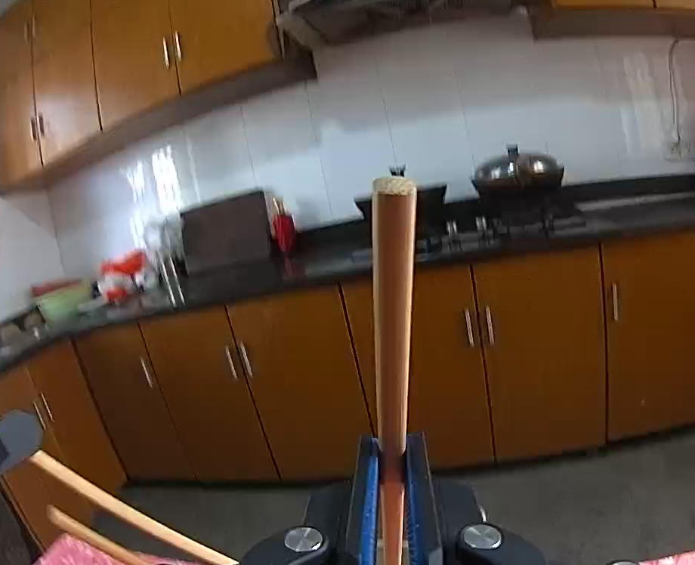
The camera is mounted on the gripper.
Give me the range from the camera to the surface at (x=564, y=194).
=> The depth is 1.65 m.
Which is nearer to us in this shot, the surface at (x=491, y=481) or the surface at (x=461, y=191)?
=> The surface at (x=491, y=481), by the look of it.
What is the depth value of the surface at (x=318, y=393)?
=> I'd say 1.44 m.
Can you see whether the surface at (x=49, y=498) or the surface at (x=101, y=28) is farther from the camera?
=> The more distant is the surface at (x=101, y=28).
What is the distance between the surface at (x=101, y=28) and the surface at (x=491, y=481), measured point to point?
=> approx 2.28 m
How far off is the surface at (x=318, y=393) from the surface at (x=551, y=260)?
=> About 0.81 m, straight-line.
how far apart the surface at (x=461, y=191) and the surface at (x=49, y=498)
=> 1.95 m or so.
